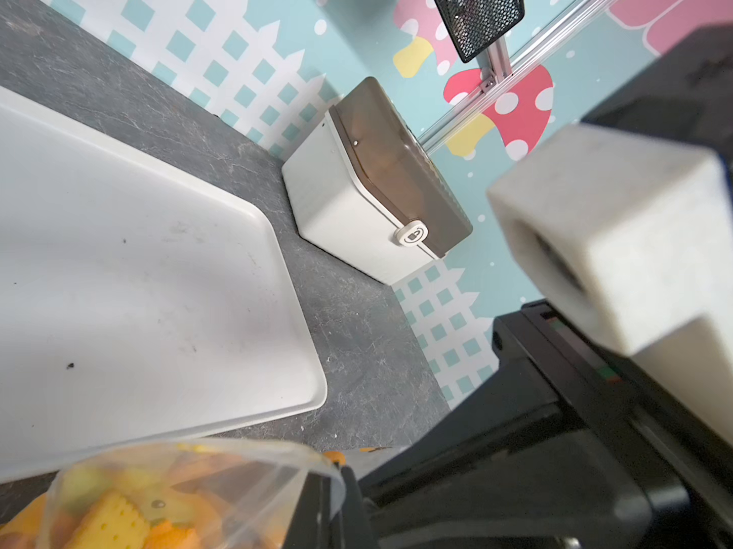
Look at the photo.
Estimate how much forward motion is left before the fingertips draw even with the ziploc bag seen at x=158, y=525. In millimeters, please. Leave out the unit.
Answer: 23
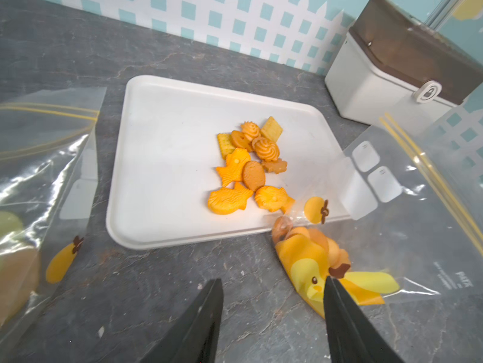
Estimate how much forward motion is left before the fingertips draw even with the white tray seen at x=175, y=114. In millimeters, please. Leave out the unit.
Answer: 266
